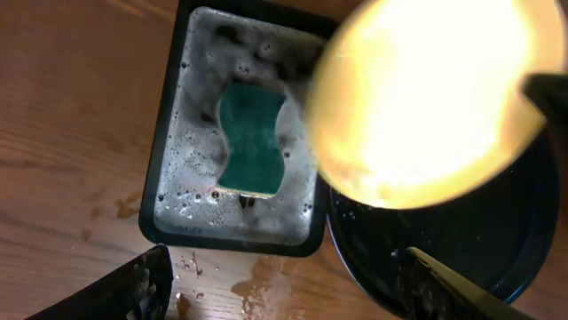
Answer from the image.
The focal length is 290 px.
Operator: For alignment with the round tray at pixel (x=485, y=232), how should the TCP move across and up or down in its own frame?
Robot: 281 millimeters to the right, 195 millimeters down
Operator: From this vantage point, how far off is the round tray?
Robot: 401 millimeters
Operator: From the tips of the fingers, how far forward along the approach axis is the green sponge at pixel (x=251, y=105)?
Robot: 234 millimeters
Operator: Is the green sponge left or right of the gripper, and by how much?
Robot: 37 millimeters to the left
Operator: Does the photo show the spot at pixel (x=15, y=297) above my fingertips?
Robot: no
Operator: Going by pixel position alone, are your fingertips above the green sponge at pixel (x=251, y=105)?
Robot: no
